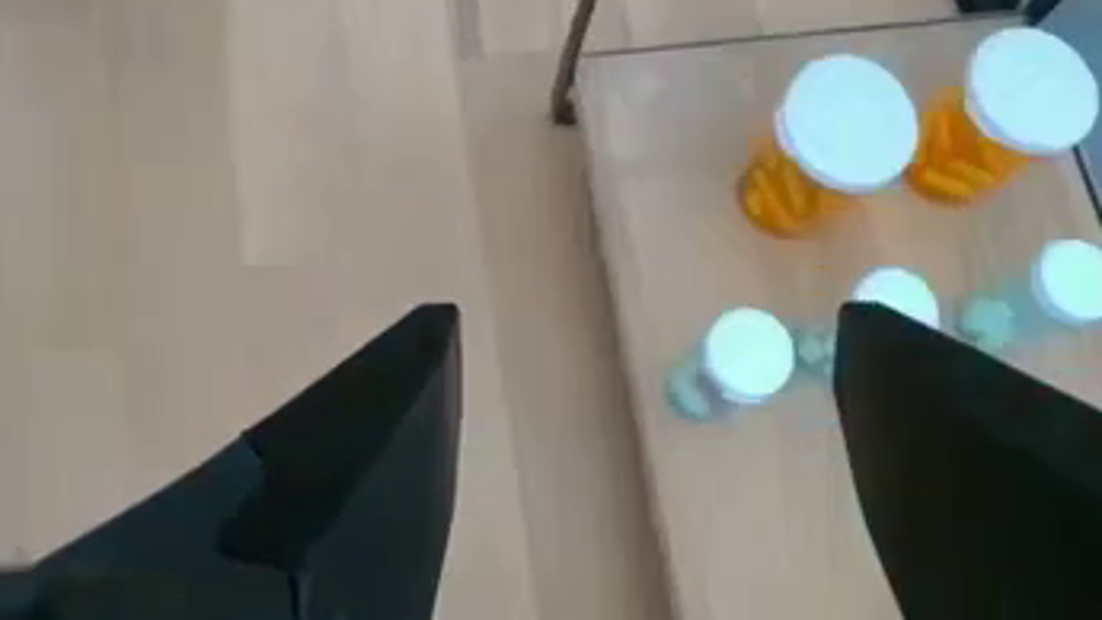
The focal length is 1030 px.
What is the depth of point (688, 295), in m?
0.375
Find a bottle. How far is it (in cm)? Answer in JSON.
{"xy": [1014, 116], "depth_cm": 34.1}
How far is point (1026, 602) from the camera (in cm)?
7.2
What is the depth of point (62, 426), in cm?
37.4
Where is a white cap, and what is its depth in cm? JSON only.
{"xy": [844, 113], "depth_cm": 33.2}
